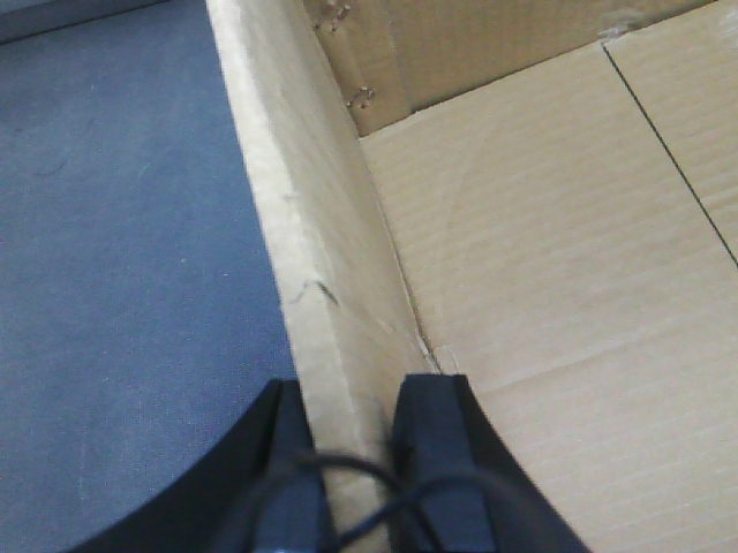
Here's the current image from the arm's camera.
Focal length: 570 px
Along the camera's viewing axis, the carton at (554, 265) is 11.4 in out.
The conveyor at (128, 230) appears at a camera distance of 23.8 in.
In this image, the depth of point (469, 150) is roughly 12.7 in.
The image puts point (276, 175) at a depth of 4.3 in.
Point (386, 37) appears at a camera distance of 11.3 in.
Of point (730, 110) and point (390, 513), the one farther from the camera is point (730, 110).
